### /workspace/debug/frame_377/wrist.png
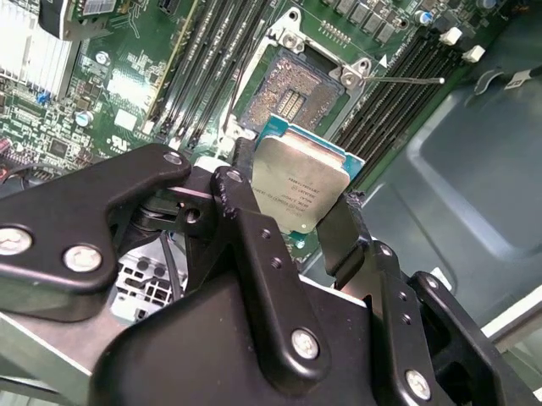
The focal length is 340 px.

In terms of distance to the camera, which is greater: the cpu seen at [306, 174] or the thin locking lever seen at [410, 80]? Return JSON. {"value": "thin locking lever"}
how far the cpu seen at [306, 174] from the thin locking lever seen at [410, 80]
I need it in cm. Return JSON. {"value_cm": 13.3}
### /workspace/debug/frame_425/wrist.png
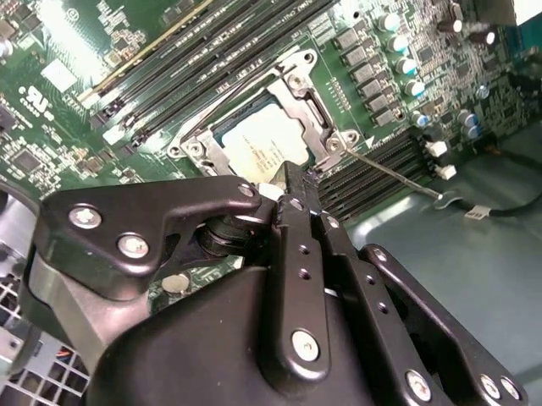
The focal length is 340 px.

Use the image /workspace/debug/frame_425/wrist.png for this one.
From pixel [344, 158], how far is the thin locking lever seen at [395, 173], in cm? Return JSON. {"value_cm": 3.5}
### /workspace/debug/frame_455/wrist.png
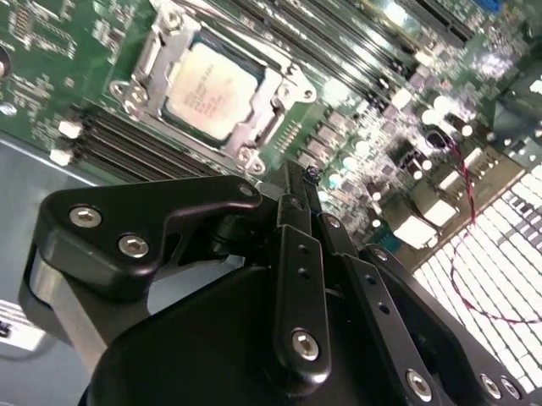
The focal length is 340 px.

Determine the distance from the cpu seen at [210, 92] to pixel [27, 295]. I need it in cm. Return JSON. {"value_cm": 13.8}
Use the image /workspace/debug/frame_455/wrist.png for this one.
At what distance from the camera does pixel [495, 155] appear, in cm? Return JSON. {"value_cm": 19.8}
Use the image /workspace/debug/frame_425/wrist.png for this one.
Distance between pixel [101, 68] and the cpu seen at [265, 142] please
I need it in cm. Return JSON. {"value_cm": 9.5}
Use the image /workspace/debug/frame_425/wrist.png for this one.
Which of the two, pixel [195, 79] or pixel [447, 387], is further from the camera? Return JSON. {"value": "pixel [195, 79]"}
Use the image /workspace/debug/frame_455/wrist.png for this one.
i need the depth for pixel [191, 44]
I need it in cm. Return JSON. {"value_cm": 17.3}
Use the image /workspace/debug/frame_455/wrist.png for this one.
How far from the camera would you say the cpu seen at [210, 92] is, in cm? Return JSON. {"value_cm": 18.5}
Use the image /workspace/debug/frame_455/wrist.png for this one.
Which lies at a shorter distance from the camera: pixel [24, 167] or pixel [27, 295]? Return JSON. {"value": "pixel [27, 295]"}
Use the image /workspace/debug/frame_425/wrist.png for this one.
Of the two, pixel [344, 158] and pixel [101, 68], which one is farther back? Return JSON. {"value": "pixel [344, 158]"}
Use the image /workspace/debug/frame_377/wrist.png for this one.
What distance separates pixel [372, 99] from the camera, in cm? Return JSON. {"value_cm": 23.1}
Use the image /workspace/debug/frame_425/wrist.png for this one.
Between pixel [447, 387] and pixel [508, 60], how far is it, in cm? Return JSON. {"value_cm": 19.8}
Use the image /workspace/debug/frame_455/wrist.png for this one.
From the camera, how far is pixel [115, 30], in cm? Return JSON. {"value_cm": 17.6}
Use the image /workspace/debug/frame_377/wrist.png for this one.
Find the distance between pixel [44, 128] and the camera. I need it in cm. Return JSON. {"value_cm": 23.7}
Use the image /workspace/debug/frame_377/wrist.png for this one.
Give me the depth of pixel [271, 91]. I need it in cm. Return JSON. {"value_cm": 22.6}
